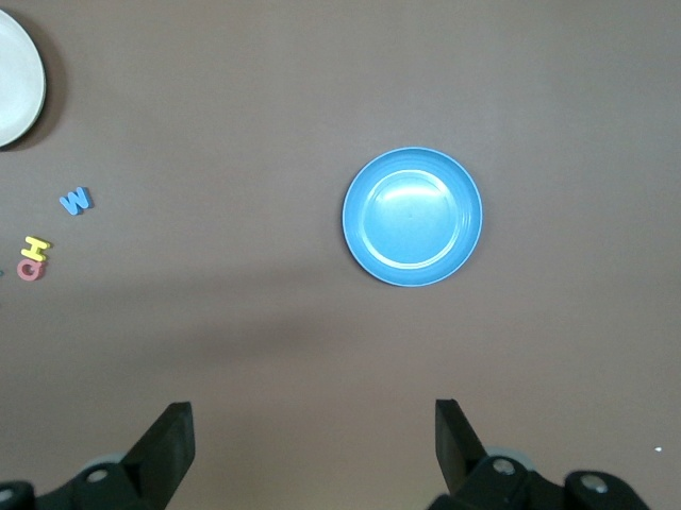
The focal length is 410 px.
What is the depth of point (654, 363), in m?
0.63
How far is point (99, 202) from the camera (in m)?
0.60
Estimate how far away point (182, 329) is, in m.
0.63
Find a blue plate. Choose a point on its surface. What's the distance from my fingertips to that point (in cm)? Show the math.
Where the fingertips would meet: at (315, 406), depth: about 16.4 cm
Blue plate: at (412, 207), depth: about 59.9 cm
Ahead = object depth - fingertip depth = 59.9 - 16.4 = 43.5 cm
Right of the fingertips: about 11.2 cm
Down from the fingertips: about -13.1 cm
Distance = sqrt(ahead^2 + right^2 + down^2) = sqrt(43.5^2 + 11.2^2 + (-13.1)^2) = 46.8 cm
